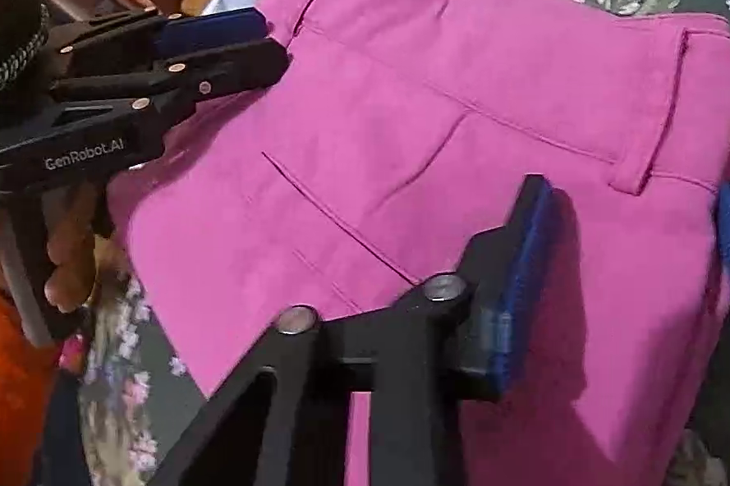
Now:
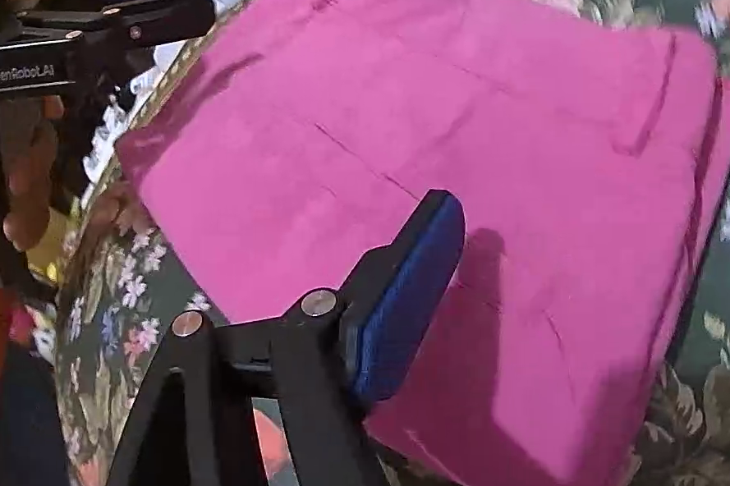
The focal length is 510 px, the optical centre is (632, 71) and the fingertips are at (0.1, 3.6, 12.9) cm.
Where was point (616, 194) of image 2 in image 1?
[617, 233]
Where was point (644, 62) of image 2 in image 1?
[647, 67]
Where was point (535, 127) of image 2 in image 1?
[518, 154]
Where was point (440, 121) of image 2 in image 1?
[408, 156]
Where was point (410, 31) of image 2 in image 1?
[378, 47]
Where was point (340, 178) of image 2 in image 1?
[296, 231]
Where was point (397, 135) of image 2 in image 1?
[360, 176]
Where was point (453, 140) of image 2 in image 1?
[421, 179]
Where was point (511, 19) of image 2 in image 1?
[495, 18]
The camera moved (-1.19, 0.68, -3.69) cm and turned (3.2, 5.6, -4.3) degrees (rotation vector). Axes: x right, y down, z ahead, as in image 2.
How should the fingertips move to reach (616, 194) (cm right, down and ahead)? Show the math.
In image 1: (617, 233)
Lens distortion: small
With the camera's turn undone = (617, 233) rotated by (-3.2, -5.6, 4.3) degrees = (552, 263)
Disparity in y = 263 - 194 = 69 px
Pixels from centre = 263 - 71 = 192 px
Depth = (focal length * move down - pixels from centre * move ahead) / disparity = (510 * 0.68 - 192 * (-3.69)) / 69 = (346.8 - (-708.48)) / 69 = 1055.28 / 69 = 15.3 cm
Right of the camera = (x - centre x) * depth / focal length = (616 - 632) * 15.3 / 510 = -0.5 cm
Down from the camera = (y - centre y) * depth / focal length = (194 - 71) * 15.3 / 510 = 3.7 cm
Offset = (right, down, depth) - fingertips = (-0.5, 3.7, 15.3) - (0.1, 3.6, 12.9) = (-0.6, 0.1, 2.4) cm
Between the fingers? no
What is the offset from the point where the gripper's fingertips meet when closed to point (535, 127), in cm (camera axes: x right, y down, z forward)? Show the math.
In image 1: (518, 154)
Lens distortion: small
With the camera's turn undone = (518, 154) rotated by (-3.2, -5.6, 4.3) degrees = (456, 175)
Disparity in x = 456 - 535 = -79 px
Pixels from centre = 456 - 632 = -176 px
Depth = (focal length * move right - pixels from centre * move ahead) / disparity = (510 * (-1.19) - (-176) * (-3.69)) / (-79) = (-606.9 - 649.44) / (-79) = -1256.34 / (-79) = 15.9 cm
Right of the camera = (x - centre x) * depth / focal length = (535 - 632) * 15.9 / 510 = -3.0 cm
Down from the camera = (y - centre y) * depth / focal length = (127 - 71) * 15.9 / 510 = 1.7 cm
Offset = (right, down, depth) - fingertips = (-3.0, 1.7, 15.9) - (0.1, 3.6, 12.9) = (-3.1, -1.9, 3.0) cm
Between the fingers? no
